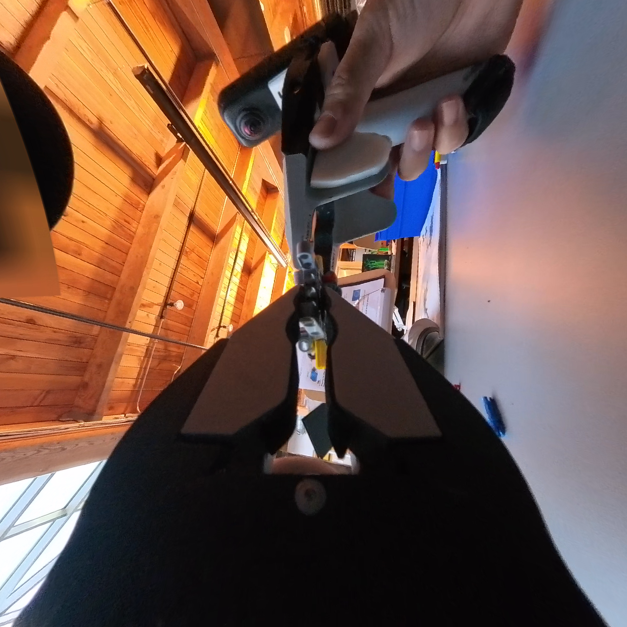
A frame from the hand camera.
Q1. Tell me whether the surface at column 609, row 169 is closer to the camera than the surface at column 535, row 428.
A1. yes

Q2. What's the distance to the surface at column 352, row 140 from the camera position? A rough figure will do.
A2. approx. 6 inches

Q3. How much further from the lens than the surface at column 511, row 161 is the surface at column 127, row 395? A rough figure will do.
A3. approx. 110 inches

